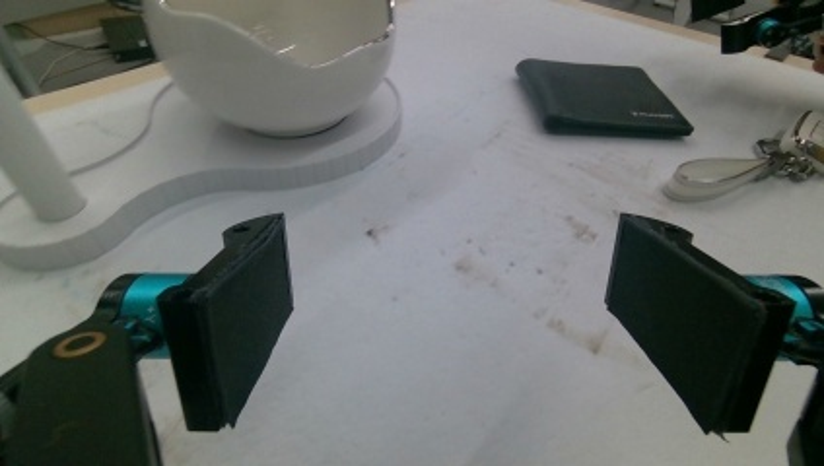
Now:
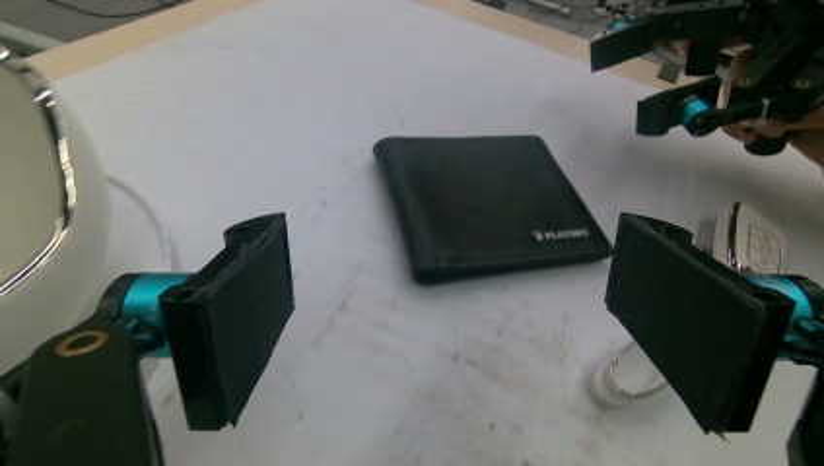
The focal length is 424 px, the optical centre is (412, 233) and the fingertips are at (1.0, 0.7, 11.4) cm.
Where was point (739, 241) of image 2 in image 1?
[804, 129]
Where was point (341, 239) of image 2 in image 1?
[494, 109]
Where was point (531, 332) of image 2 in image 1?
[624, 163]
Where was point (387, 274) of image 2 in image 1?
[525, 127]
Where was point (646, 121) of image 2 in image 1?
[729, 41]
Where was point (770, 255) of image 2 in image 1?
out of view
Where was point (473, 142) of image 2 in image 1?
[589, 66]
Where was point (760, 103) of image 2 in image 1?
[820, 17]
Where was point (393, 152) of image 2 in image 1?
[531, 66]
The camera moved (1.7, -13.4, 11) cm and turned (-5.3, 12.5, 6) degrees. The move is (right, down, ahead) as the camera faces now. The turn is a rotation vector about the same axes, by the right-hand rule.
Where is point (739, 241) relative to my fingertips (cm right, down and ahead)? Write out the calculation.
Same point in image 1: (804, 129)
Lens distortion: small
Corrected for the turn = (804, 129) rotated by (5.3, -12.5, -6) degrees = (655, 74)
Disparity in y = 74 − 241 = -167 px
Pixels from centre = 74 − 233 = -159 px
Depth = (focal length × move down − pixels from centre × move ahead) ÷ disparity = (424 × (-13.4) − (-159) × 11) ÷ (-167) = (-5681.6 − (-1749)) ÷ (-167) = -3932.6 ÷ (-167) = 23.5 cm
Right of the camera ≈ 18.4 cm
Down from the camera ≈ 0.5 cm
From the fingertips = (right, down, depth) − fingertips = (18.4, 0.5, 23.5) − (1.0, 0.7, 11.4) = (17.4, -0.2, 12.1) cm
Between the fingers? no
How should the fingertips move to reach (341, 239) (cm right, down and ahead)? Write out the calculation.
Same point in image 1: (494, 109)
Lens distortion: small
Corrected for the turn = (494, 109) rotated by (5.3, -12.5, -6) degrees = (386, 64)
Disparity in y = 64 − 239 = -175 px
Pixels from centre = 64 − 233 = -169 px
Depth = (focal length × move down − pixels from centre × move ahead) ÷ disparity = (424 × (-13.4) − (-169) × 11) ÷ (-175) = (-5681.6 − (-1859)) ÷ (-175) = -3822.6 ÷ (-175) = 21.8 cm
Right of the camera = (x − centre x) × depth ÷ focal length = (341 − 412) × 21.8 ÷ 424 = -3.7 cm
Down from the camera = (y − centre y) × depth ÷ focal length = (239 − 233) × 21.8 ÷ 424 = 0.3 cm
From the fingertips = (right, down, depth) − fingertips = (-3.7, 0.3, 21.8) − (1.0, 0.7, 11.4) = (-4.7, -0.4, 10.4) cm
Between the fingers? no
